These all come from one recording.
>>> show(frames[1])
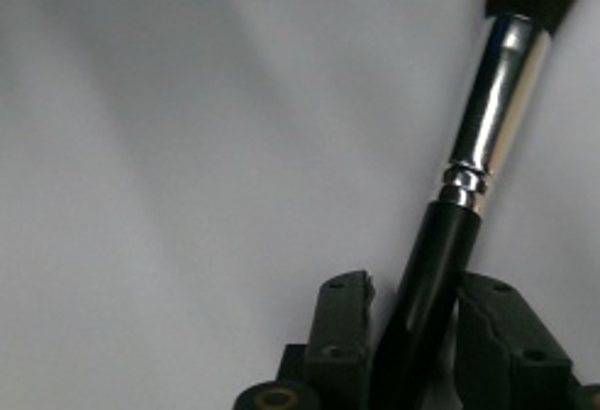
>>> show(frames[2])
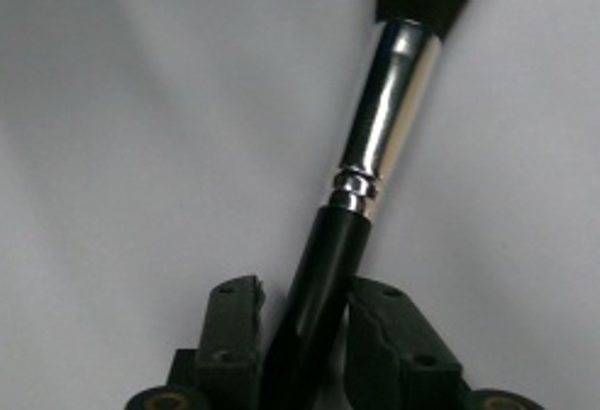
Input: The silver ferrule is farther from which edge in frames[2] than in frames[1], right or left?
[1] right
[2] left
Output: 1
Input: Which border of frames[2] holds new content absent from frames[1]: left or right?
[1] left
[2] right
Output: 2
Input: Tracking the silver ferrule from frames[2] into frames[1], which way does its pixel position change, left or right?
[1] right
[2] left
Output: 1
